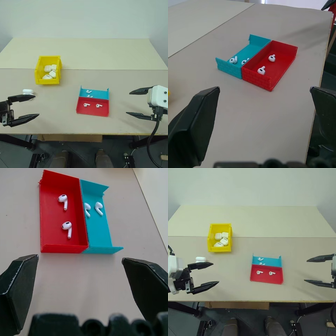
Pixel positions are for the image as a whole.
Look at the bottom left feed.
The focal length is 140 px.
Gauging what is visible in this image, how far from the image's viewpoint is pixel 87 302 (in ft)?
0.722

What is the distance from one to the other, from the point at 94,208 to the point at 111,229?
0.188ft

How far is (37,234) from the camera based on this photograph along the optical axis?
8.98 inches

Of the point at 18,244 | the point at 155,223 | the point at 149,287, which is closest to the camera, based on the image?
the point at 149,287

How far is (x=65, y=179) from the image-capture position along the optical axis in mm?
260

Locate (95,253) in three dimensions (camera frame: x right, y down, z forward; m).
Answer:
(0.021, 0.002, 0.258)

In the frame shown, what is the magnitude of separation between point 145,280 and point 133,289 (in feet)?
0.057

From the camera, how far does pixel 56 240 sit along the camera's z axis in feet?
0.774

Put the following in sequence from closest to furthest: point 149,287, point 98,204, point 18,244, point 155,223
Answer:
point 149,287, point 18,244, point 98,204, point 155,223

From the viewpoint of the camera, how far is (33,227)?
0.754 ft

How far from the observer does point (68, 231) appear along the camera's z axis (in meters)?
0.248

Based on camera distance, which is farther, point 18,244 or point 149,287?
point 18,244

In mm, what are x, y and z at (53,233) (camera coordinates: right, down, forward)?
(-53, -32, 238)

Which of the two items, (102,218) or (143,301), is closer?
(143,301)

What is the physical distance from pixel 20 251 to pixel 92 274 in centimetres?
12.6

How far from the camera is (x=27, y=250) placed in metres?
0.210

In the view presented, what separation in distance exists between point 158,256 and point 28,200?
0.320 m

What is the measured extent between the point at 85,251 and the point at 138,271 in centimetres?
16.3

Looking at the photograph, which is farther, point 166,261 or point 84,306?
point 166,261

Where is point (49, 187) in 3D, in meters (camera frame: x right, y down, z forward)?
(-0.069, -0.128, 0.266)

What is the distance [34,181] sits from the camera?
0.869ft

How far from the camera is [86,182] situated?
0.924ft

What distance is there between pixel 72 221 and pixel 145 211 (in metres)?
0.240
